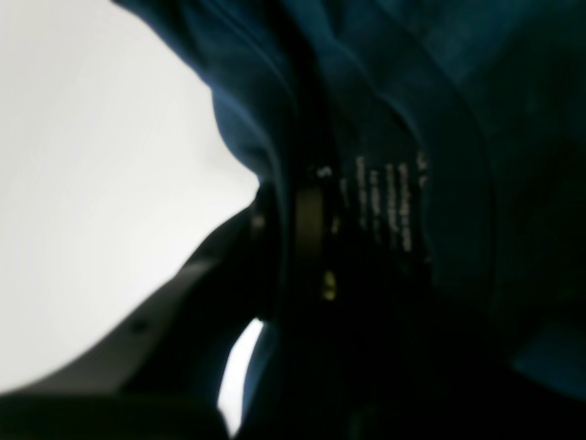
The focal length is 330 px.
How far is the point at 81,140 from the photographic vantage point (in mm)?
132

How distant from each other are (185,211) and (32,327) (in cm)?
9.7

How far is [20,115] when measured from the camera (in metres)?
0.134

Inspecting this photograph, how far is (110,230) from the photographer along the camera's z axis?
136 mm

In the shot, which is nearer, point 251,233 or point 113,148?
point 251,233

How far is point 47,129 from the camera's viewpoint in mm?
133

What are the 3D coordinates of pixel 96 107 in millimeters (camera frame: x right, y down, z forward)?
(-77, -44, 129)

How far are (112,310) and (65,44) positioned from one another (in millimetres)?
109

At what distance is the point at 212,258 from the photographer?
0.261ft

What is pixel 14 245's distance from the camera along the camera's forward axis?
0.145 meters

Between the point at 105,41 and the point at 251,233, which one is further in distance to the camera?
the point at 105,41

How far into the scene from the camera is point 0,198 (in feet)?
0.466

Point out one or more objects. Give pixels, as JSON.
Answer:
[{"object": "T-shirt", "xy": [503, 152]}, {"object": "white collar label", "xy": [384, 201]}]

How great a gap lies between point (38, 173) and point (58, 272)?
0.044m

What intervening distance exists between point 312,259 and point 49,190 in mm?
118

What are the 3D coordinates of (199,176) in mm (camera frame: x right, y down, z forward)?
(-36, -17, 128)

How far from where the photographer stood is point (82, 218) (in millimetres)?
138
